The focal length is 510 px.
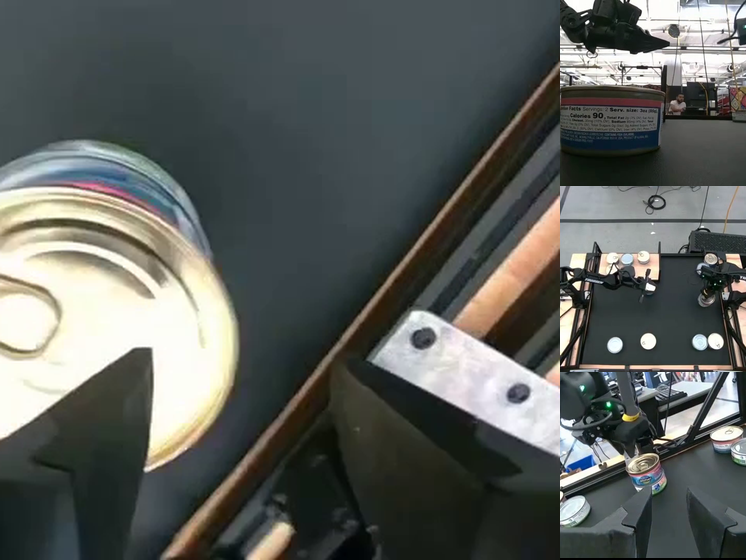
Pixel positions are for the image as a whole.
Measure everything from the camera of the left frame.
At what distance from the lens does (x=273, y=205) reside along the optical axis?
19.5cm

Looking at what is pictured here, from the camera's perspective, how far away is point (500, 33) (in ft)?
0.62

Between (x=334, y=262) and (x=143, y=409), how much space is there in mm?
132

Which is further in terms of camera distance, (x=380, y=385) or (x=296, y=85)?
(x=296, y=85)

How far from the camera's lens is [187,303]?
0.12 meters

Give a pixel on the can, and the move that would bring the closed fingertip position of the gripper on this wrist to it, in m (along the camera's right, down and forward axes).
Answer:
[61, 366], offset (-0.046, 0.002, 0.006)

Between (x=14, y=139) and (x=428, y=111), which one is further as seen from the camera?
(x=428, y=111)

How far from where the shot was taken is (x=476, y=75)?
0.19 meters

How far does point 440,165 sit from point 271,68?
0.247ft

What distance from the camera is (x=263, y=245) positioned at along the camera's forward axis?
0.658ft

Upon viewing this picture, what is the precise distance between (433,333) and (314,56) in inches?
4.54

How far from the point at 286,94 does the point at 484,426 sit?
0.451 ft

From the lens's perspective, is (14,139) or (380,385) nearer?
(380,385)

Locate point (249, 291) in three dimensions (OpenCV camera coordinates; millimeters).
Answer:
(-13, 5, 207)

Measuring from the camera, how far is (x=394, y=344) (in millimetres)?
210

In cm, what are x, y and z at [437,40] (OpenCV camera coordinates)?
(5.4, -8.3, 18.6)

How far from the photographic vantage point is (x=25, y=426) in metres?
0.07

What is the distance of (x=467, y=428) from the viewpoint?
7.6cm
